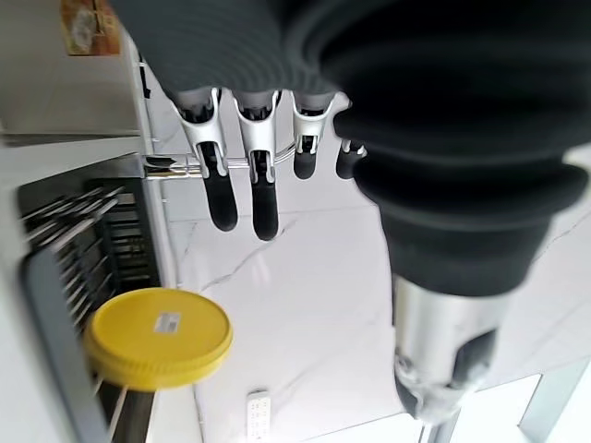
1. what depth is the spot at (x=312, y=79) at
2.7 inches
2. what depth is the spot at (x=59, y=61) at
16.7 inches
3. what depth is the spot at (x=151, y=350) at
13.4 inches
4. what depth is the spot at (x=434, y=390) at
3.1 inches
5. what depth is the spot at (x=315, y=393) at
38.3 inches
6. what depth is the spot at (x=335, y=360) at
37.0 inches
